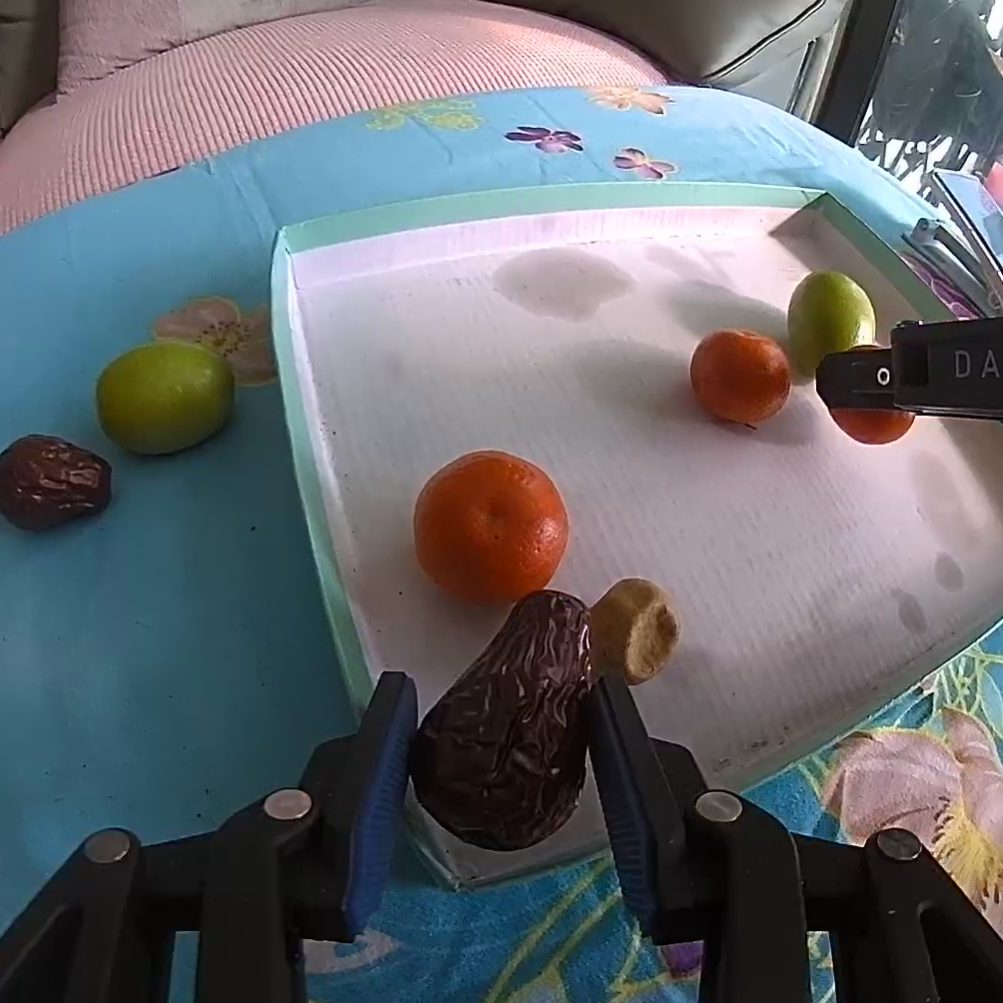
**Would turning the camera right swing it away from or toward the green fruit at column 165, row 396?**
Away from.

**Tapping the green fruit at column 165, row 396 on its right edge sends it which way, toward the centre or away from the centre of the image?**
Away from the centre.

**Pulled directly away from the camera, would the green fruit at column 165, row 396 lead the way ahead of the wrinkled dark date?**
Yes.

**Is the strip of image to the left of the white tray at column 684, row 209 narrower than the strip to its right?**
No.

**Cropping in from just one edge, from which edge, bottom or top, would the wrinkled dark date survive longer than the green fruit at column 165, row 396?**
Top.

**For a loop over y counting down from height-1 in top-left-origin pixel coordinates, which is reached first, the wrinkled dark date or the green fruit at column 165, row 396?**
The wrinkled dark date.

